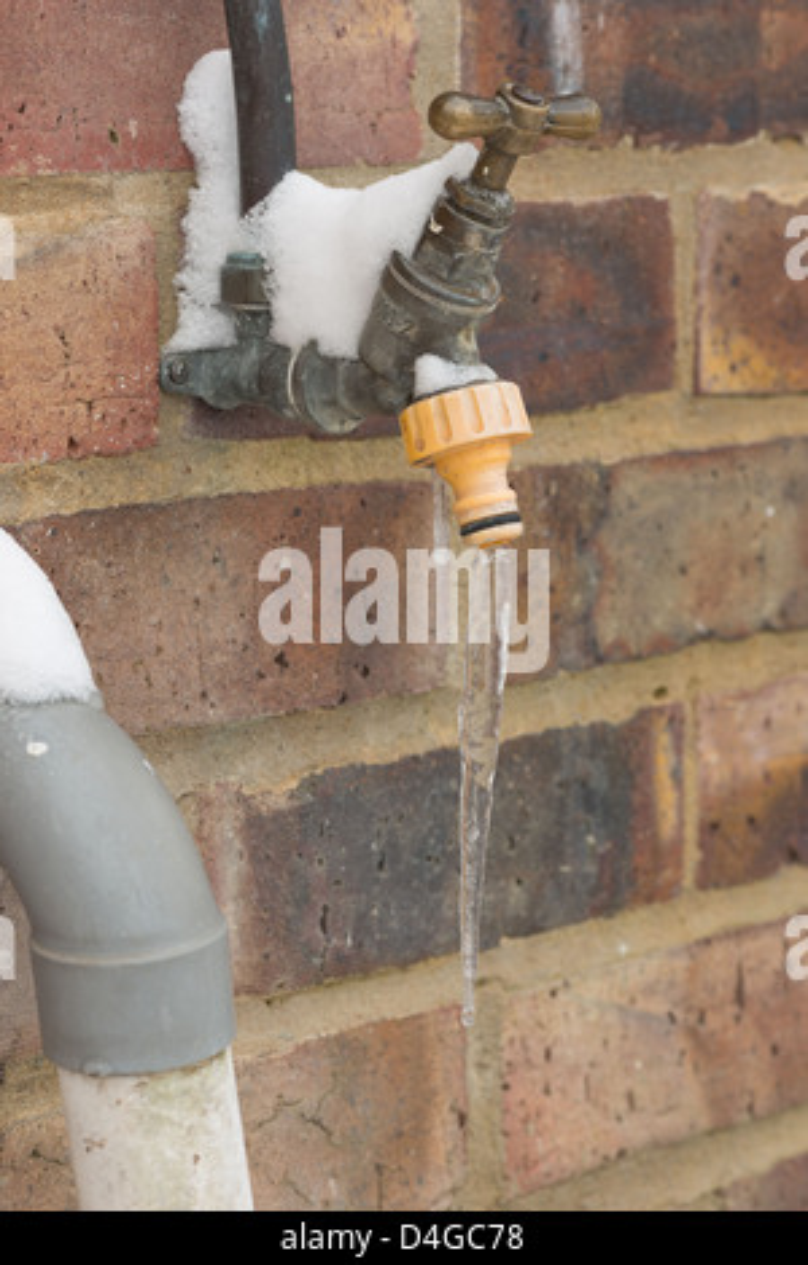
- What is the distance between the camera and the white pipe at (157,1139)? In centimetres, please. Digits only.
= 100.9
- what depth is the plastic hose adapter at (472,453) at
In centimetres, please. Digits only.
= 106.2
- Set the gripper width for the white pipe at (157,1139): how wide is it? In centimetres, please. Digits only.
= 6.2
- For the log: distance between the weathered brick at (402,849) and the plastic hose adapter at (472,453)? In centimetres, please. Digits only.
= 26.7
